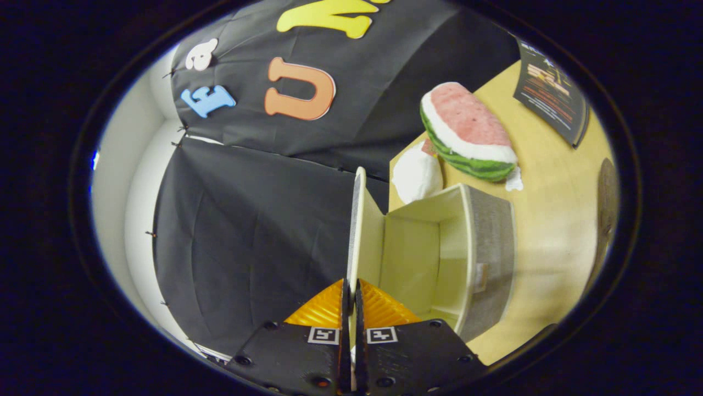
I need to know which of the plush watermelon slice @ column 467, row 129 and the storage box @ column 489, row 247 is farther from the camera. -> The plush watermelon slice.
Check: the surface at column 426, row 248 nearer than 70 cm to camera? Yes or no? -> Yes.
between the surface at column 309, row 248 and the surface at column 478, row 278 which is further from camera -> The surface at column 309, row 248.
So which is further, the surface at column 437, row 87 or the surface at column 305, row 126? -> The surface at column 305, row 126.
